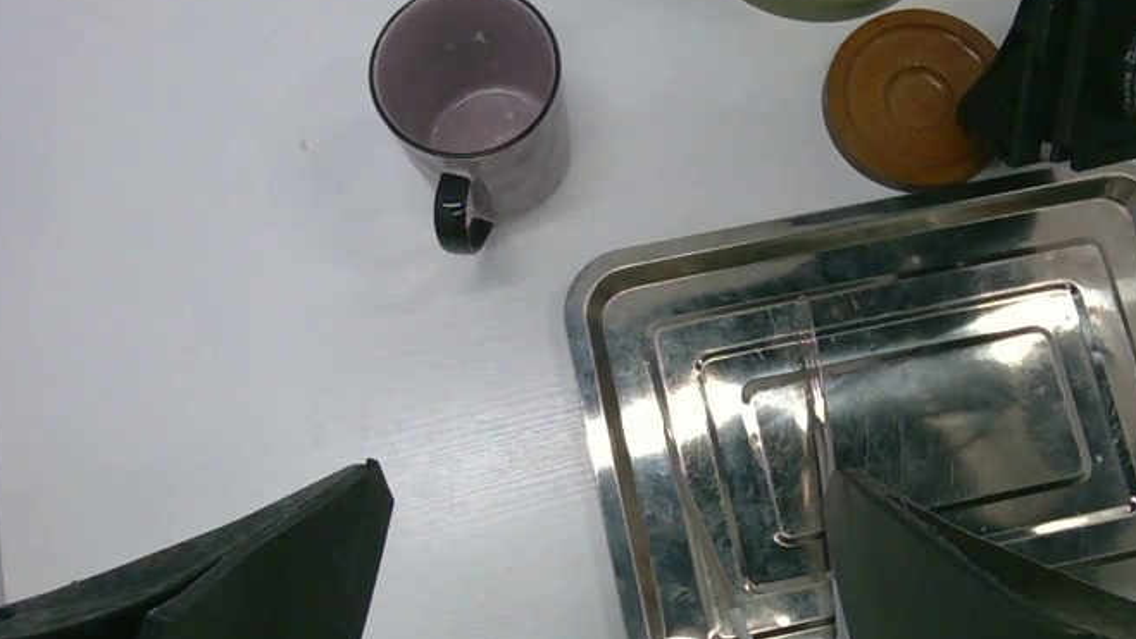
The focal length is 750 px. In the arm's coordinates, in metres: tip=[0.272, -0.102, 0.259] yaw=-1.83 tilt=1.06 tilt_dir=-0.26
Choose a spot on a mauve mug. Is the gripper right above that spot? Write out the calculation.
Mauve mug: pixel (468, 55)
Spot straight below the gripper: (627, 506)
Offset right in the picture ≈ -0.083 m
Offset up in the picture ≈ 0.225 m
Picture right, in the arm's axes = (cos(yaw), sin(yaw)) = (cos(-1.83), sin(-1.83)) = (-0.256, -0.967)
Picture up, in the arm's axes = (-sin(yaw), cos(yaw)) = (0.967, -0.256)
Move = offset right × picture right + offset up × picture up = -0.083 × (-0.256, -0.967) + 0.225 × (0.967, -0.256) = (0.239, 0.023) m
Target = tip + move = (0.272, -0.102) + (0.239, 0.023) = (0.511, -0.079) m
Distance to move = √(0.239² + 0.023²) = 0.240 m
Lined up (within 0.02 m)? 0.240 ≥ 0.02, so no
